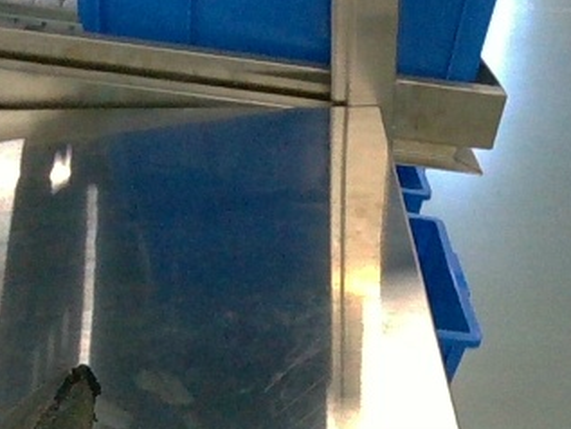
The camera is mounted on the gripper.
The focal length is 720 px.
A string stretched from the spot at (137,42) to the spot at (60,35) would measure 3.2 inches.
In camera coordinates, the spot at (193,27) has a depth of 32.1 inches.
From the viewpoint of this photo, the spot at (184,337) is 17.1 inches away.
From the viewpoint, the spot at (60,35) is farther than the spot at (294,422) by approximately 16.0 inches.
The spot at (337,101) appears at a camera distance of 29.5 inches.
